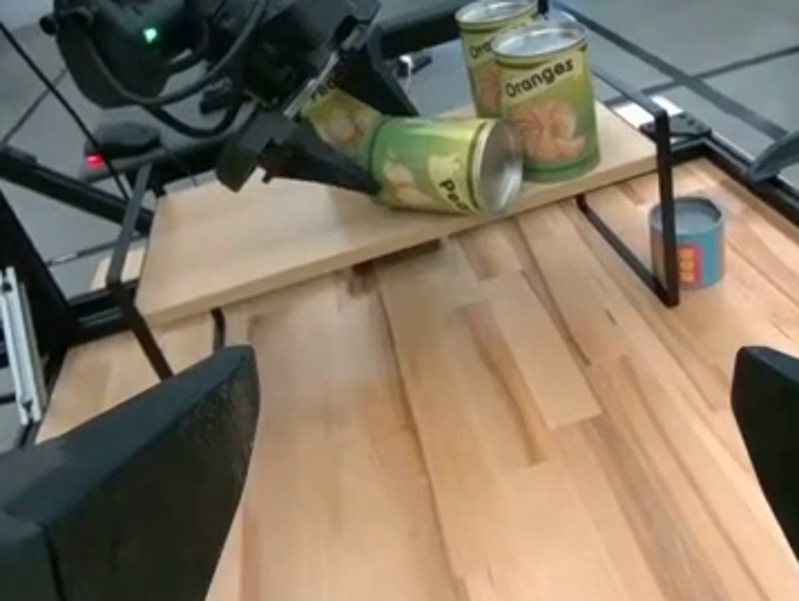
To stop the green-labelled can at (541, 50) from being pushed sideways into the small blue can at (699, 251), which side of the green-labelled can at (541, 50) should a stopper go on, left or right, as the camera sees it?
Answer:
Right.
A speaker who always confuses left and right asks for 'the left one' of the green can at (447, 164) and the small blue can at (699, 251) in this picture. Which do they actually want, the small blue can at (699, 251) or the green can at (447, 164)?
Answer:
The small blue can.
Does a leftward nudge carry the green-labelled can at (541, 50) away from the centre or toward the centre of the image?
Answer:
Toward the centre.
